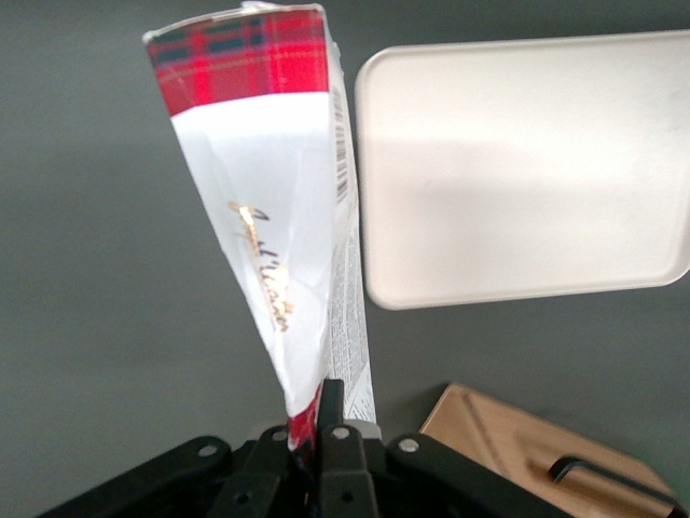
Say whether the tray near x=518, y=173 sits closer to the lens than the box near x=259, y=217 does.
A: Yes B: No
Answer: B
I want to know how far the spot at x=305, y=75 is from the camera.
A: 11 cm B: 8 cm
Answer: A
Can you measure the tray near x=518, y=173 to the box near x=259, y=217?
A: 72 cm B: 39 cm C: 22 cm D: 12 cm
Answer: B
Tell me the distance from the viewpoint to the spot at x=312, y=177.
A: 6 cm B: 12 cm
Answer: B
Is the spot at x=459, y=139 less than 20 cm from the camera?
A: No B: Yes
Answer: A
